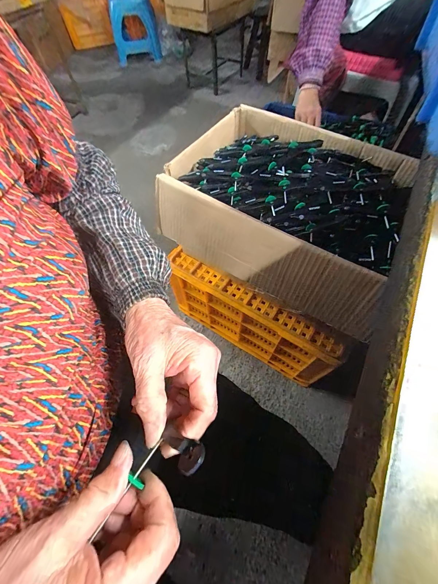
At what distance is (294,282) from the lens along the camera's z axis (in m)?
0.40

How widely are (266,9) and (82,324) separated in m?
2.52

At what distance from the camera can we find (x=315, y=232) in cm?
38.0

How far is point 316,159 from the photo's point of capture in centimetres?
46.7

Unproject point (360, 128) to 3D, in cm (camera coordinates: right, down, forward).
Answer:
(44.7, -51.7, 80.2)

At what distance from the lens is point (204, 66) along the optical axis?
1.93 m

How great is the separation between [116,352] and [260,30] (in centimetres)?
265.2

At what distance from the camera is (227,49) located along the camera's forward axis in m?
2.15

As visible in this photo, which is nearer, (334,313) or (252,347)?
(334,313)

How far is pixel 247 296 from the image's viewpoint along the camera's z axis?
1.989ft

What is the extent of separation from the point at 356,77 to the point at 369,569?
1.22 meters

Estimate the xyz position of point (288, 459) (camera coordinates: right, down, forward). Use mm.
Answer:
(96, 230, 348)

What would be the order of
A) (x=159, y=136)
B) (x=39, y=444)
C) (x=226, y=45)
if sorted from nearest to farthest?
1. (x=39, y=444)
2. (x=159, y=136)
3. (x=226, y=45)

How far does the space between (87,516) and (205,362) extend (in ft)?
0.36

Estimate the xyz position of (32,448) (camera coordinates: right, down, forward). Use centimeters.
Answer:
(-12.4, 10.4, 16.9)

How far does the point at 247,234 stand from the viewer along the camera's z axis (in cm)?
40.7

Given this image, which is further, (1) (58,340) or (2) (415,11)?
(2) (415,11)

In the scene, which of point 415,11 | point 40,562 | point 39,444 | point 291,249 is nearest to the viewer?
point 40,562

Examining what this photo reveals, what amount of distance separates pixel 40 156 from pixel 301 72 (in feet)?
3.02

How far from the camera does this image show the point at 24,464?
0.542 ft

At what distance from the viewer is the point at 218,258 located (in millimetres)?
472

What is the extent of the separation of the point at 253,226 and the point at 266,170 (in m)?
0.11

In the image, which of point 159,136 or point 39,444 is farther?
point 159,136
